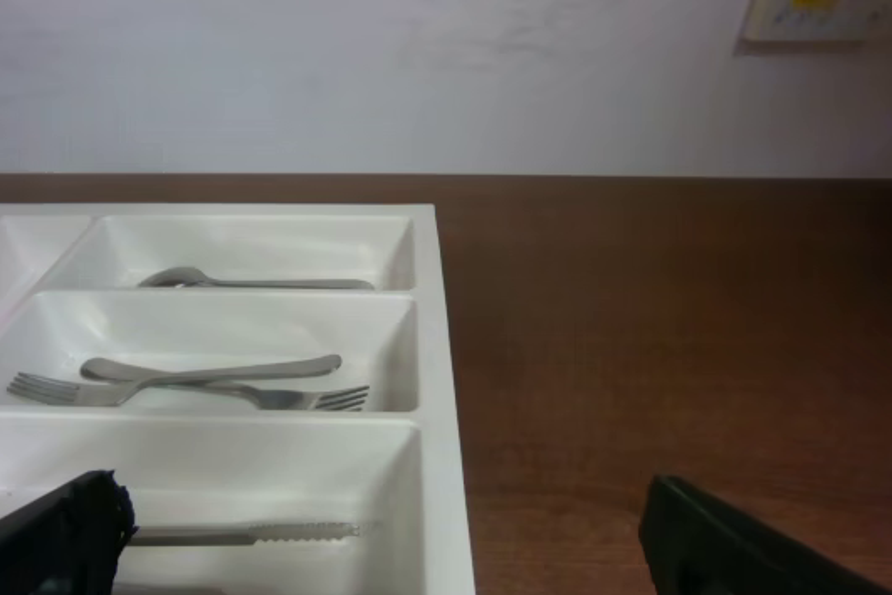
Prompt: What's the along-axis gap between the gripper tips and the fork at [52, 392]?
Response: 0.203 m.

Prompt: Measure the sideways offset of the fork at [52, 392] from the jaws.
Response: Left: 0.199 m.

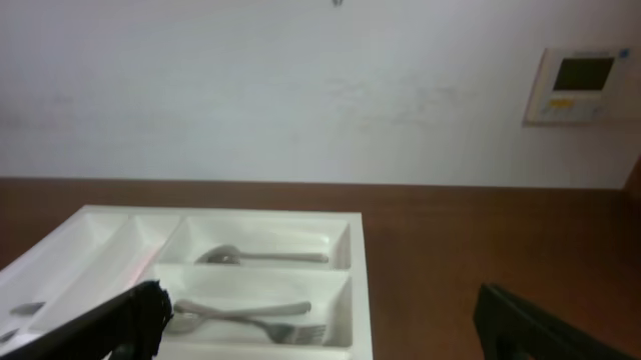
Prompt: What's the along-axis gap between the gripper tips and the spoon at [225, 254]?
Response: 0.299 m.

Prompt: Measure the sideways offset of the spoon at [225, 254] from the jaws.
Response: Left: 0.131 m.

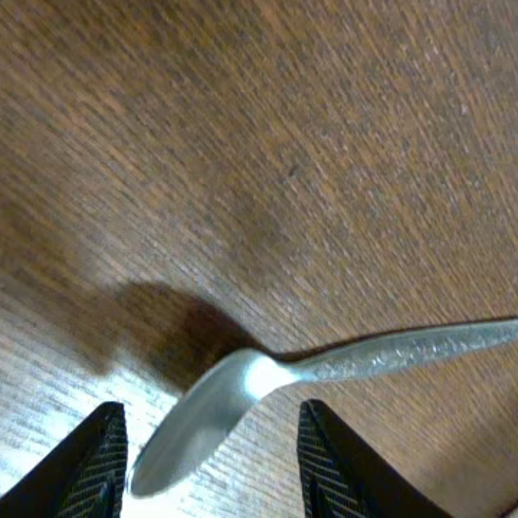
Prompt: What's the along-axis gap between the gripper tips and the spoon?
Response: 0.019 m.

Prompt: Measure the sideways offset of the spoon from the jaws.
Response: Right: 0.009 m.

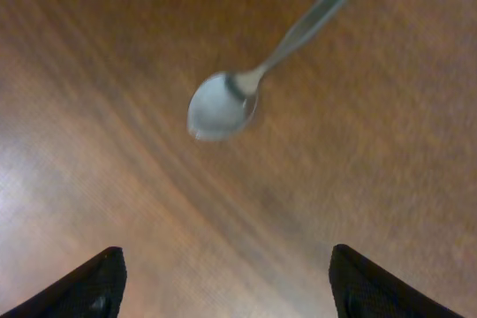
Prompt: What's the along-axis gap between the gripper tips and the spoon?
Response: 0.073 m.

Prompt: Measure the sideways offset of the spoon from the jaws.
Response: Left: 0.001 m.

